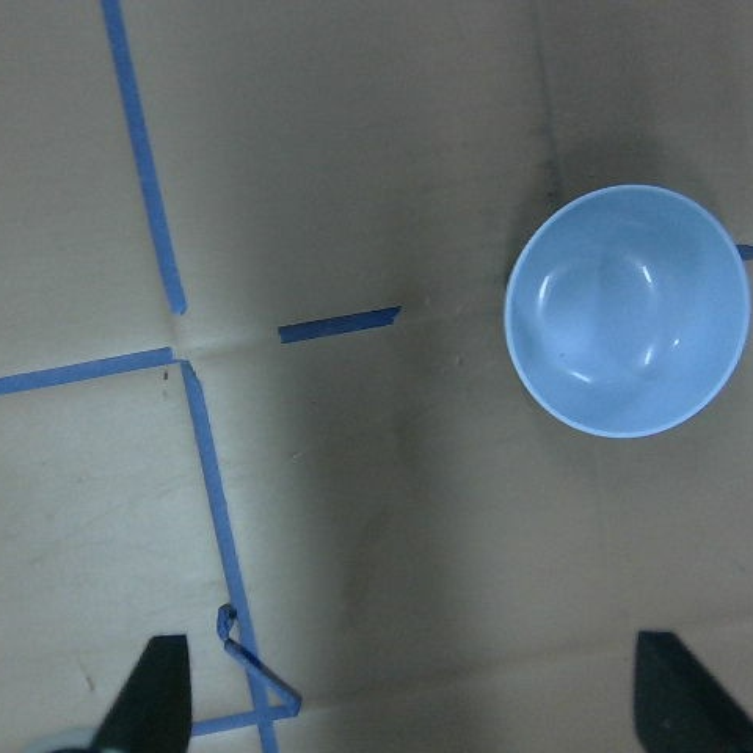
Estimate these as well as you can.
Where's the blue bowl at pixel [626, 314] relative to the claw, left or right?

right

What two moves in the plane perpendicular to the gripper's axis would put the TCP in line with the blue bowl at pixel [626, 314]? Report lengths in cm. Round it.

right: 15cm, then up: 7cm

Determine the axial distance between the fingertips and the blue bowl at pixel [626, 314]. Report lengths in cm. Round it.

28cm

